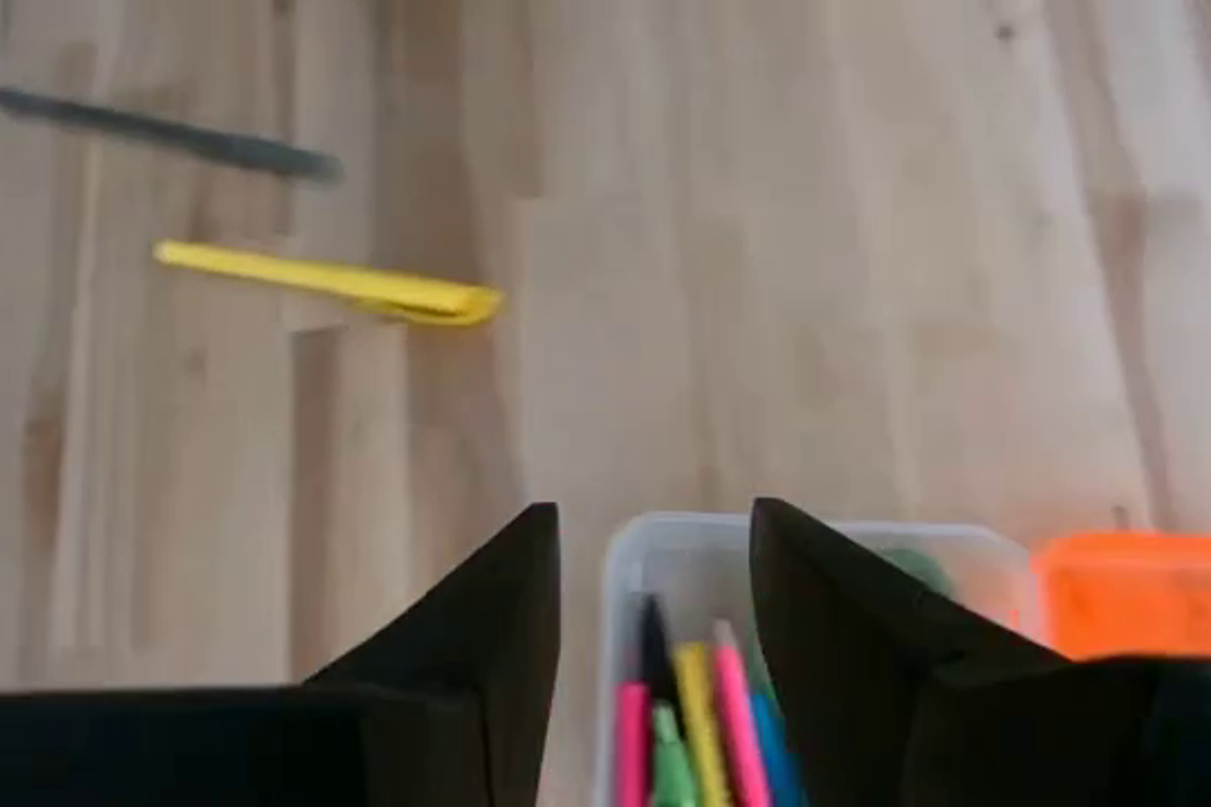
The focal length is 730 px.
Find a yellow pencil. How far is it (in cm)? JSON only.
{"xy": [427, 301], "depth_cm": 26.9}
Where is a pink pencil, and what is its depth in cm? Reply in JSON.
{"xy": [736, 713], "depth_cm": 22.5}
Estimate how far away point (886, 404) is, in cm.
26.5
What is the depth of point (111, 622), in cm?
25.7
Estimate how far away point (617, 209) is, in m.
0.282
